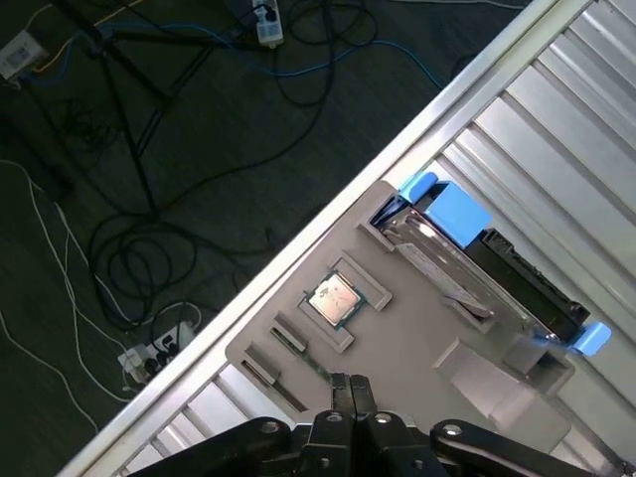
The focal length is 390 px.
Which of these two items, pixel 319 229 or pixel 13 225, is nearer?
pixel 319 229

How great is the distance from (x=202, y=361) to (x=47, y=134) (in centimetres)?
118.6

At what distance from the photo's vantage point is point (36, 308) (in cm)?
119.2

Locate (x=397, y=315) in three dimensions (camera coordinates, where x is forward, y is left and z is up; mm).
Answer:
(332, -67, -61)

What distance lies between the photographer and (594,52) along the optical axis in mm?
339

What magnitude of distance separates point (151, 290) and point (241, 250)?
0.299m

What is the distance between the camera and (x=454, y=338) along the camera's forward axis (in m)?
0.330

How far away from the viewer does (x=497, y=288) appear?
19.0 cm

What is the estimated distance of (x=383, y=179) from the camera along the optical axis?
1.132 feet

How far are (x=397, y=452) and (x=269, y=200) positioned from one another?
1.085m

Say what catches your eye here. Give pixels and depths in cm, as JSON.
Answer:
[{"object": "chip", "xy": [334, 297], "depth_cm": 32.4}, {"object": "disk", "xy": [475, 260], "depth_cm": 18.8}, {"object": "grey tray", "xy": [417, 332], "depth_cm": 33.1}, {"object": "light-blue carrier", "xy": [452, 212], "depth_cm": 18.5}, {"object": "floor", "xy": [199, 210], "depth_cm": 116.2}, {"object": "ribbed table", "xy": [567, 119], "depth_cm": 33.8}]

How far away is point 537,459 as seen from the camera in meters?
0.096

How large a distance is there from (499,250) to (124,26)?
4.450ft

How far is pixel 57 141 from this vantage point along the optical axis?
1.182m

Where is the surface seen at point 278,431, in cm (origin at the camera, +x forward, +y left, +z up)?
(10.8, 1.1, -5.2)

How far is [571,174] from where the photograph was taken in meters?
0.337

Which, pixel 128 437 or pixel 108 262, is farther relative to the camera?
pixel 108 262

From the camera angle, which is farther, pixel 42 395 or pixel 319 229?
pixel 42 395
